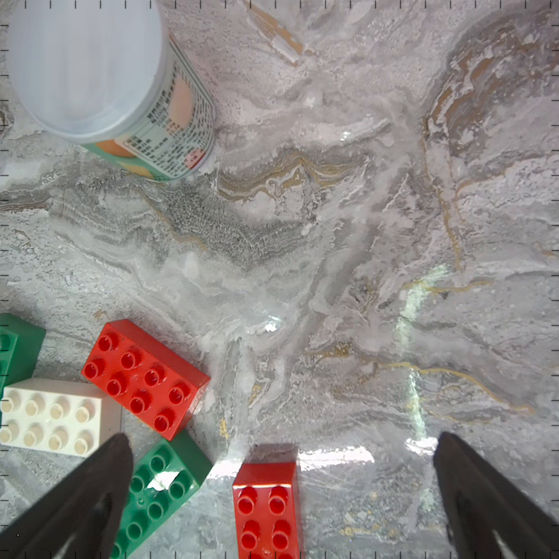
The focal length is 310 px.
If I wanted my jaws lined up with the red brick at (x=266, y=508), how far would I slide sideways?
left: 0.008 m
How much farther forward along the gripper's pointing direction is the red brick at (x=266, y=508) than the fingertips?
0.031 m
